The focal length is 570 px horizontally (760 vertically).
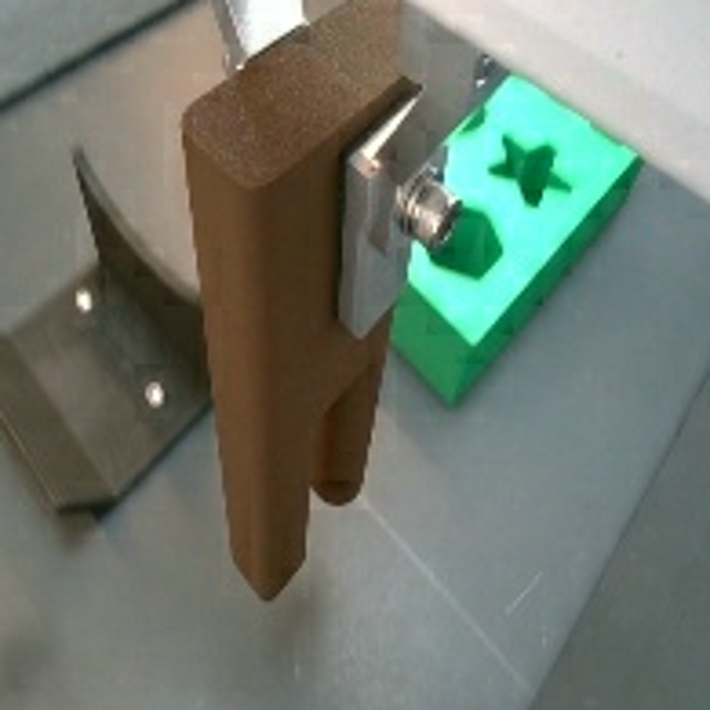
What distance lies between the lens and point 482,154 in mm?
396

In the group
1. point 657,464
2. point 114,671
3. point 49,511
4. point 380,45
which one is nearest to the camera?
point 380,45

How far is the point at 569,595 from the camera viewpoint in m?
0.315

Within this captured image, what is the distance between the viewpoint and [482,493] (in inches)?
13.27

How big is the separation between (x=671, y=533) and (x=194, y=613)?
249 mm

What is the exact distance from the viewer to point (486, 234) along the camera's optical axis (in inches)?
14.62

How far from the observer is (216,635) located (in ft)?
0.923

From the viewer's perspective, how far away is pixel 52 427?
0.303 m

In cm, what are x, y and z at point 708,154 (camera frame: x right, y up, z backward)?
(3.9, 1.7, -6.7)

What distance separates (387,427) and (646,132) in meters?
0.284

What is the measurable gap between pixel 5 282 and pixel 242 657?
25.1cm

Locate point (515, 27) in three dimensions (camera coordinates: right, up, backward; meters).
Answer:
(0.021, 0.032, -0.076)

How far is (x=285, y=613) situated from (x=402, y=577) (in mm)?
64

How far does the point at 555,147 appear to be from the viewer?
407 mm

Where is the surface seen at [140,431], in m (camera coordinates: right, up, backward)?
(-0.125, -0.033, -0.319)

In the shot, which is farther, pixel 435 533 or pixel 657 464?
pixel 657 464

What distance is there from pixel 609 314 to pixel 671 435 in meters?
0.073

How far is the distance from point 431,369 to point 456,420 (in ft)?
0.092

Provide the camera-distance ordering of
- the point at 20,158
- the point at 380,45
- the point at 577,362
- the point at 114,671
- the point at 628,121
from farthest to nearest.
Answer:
1. the point at 20,158
2. the point at 577,362
3. the point at 114,671
4. the point at 380,45
5. the point at 628,121

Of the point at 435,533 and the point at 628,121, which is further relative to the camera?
the point at 435,533

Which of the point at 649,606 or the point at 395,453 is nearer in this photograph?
the point at 649,606

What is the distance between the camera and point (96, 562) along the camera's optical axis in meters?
0.289

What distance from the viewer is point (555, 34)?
73 millimetres
